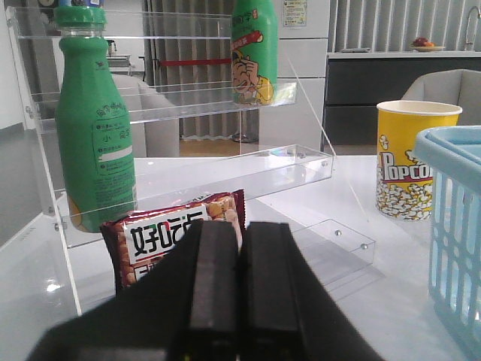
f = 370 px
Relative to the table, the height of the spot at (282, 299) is 22.2 centimeters.
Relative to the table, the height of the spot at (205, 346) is 21.8 centimeters.
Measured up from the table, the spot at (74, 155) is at 18.0 centimeters.
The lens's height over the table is 27.3 centimeters.
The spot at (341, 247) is 0.0 centimeters above the table.
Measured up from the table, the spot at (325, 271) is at 0.0 centimeters.
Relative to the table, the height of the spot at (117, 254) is 10.2 centimeters.
